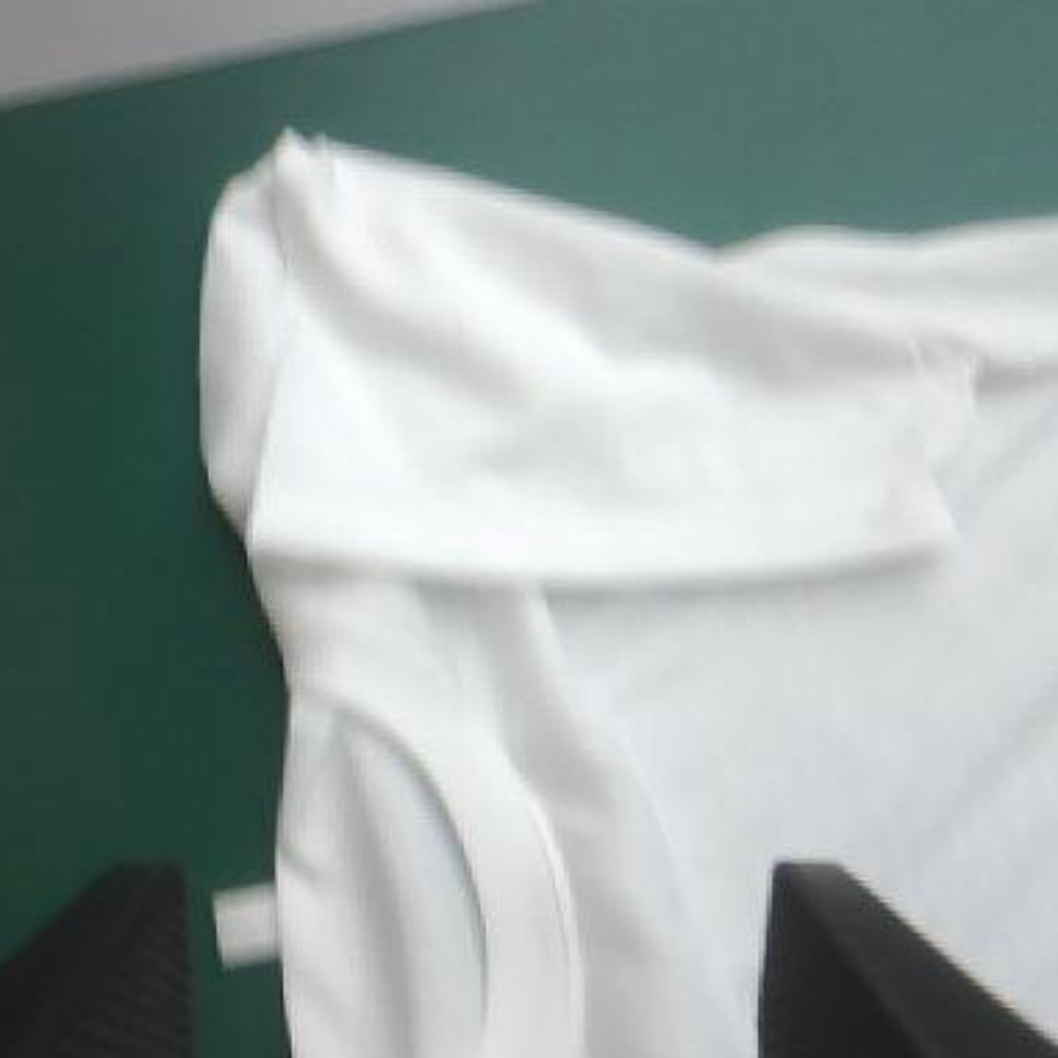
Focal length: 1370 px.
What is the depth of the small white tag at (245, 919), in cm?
32.5
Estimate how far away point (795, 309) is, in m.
0.378
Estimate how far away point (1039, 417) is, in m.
0.375
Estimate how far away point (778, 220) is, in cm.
42.7
